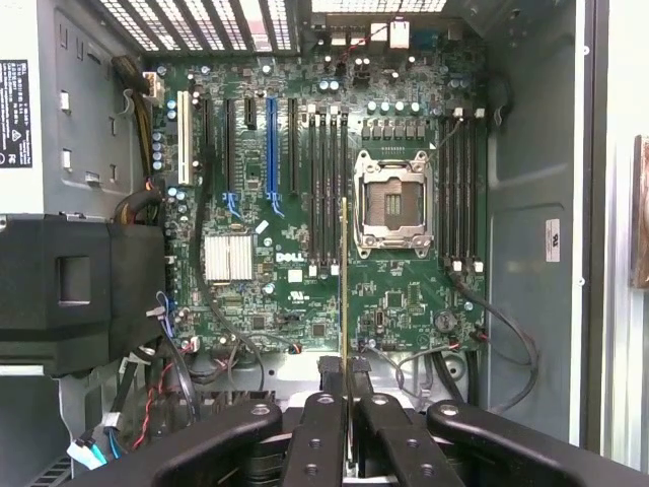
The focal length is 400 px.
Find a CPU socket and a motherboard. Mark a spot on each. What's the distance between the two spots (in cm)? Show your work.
CPU socket: at (392, 188), depth ≈ 38.6 cm
Motherboard: at (328, 246), depth ≈ 38.7 cm
Offset across the image ≈ 8.4 cm
Depth offset = 38.7 - 38.6 = 0.1 cm
Straight-line distance = sqrt(offset across the image^2 + depth offset^2) = sqrt(8.4^2 + 0.1^2) = 8.4 cm
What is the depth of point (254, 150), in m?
0.386
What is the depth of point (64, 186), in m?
0.264
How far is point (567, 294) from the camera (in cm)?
26.7
